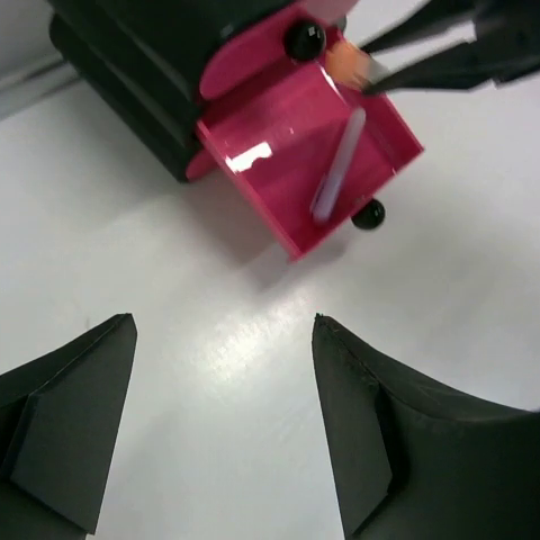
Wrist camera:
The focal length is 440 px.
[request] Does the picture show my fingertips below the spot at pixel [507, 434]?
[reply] No.
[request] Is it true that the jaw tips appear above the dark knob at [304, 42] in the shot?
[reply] No.
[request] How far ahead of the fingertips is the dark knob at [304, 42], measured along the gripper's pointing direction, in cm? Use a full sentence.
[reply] The forward offset of the dark knob at [304, 42] from the gripper's fingertips along the tool axis is 24.3 centimetres.
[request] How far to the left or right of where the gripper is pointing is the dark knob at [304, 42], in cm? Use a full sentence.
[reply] The horizontal offset in the image from the tool tip to the dark knob at [304, 42] is 5.5 centimetres to the right.
